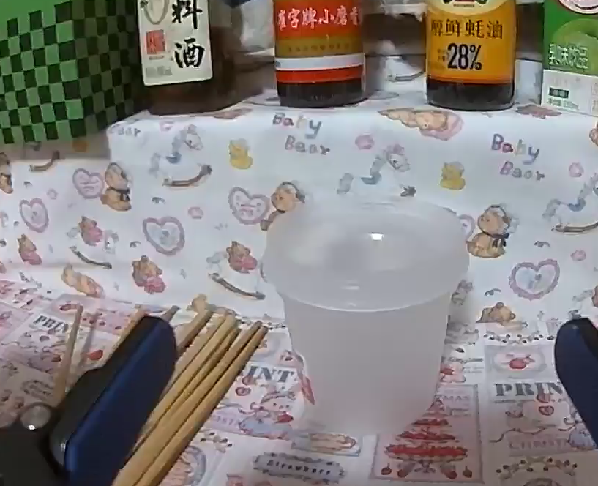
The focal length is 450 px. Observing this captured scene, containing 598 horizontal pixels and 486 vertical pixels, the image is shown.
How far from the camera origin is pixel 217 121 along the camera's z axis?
27.5cm

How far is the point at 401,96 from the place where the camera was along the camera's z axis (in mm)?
299

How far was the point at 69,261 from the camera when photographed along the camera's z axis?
13.90 inches

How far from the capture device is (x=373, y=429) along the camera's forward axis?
0.217 m

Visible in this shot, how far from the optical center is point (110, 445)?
0.076m

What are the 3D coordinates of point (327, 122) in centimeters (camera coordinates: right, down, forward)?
(1.6, -7.1, 25.8)

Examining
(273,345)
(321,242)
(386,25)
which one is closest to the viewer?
(321,242)

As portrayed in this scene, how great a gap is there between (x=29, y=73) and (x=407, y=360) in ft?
0.988

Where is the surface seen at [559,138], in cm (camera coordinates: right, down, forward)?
(15.3, -5.9, 22.7)

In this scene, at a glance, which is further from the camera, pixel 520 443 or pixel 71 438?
pixel 520 443

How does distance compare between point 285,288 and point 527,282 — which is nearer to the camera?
point 285,288

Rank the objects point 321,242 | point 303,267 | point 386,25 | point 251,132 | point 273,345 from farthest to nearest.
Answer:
point 386,25 > point 273,345 > point 251,132 > point 321,242 > point 303,267

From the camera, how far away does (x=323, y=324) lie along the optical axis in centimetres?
18.7

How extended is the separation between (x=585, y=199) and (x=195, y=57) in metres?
0.276

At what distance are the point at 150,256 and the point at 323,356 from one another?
0.185m

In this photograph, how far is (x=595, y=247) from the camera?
25.0cm

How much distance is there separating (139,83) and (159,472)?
275 millimetres

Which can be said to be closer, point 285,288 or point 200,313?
point 285,288

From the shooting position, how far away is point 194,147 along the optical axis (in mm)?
282

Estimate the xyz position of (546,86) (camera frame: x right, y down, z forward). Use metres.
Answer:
(0.163, -0.102, 0.252)

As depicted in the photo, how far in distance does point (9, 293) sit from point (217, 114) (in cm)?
27.6

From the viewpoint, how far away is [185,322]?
0.331m

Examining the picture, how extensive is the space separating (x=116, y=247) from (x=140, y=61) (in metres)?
0.147
